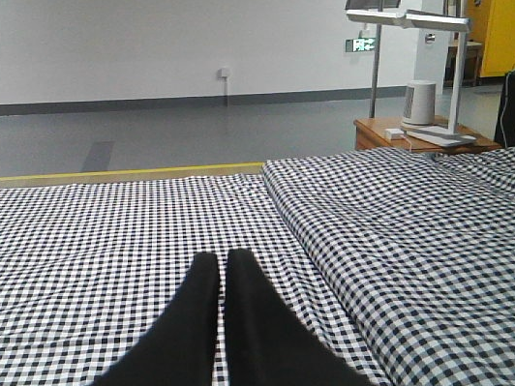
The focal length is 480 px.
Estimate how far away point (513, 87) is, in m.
2.220
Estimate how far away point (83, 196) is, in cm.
140.9
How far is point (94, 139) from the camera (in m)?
3.760
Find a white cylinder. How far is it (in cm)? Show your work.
Position in the image: (419, 112)
Edge pixels: (417, 125), (420, 80)
Span in the image = √((420 - 417)² + (125 - 80)²) = 45 px
True span ≈ 18.2 cm
Depth = focal length × true span / span in the image = 480 × 18.2 / 45 = 194.1 cm
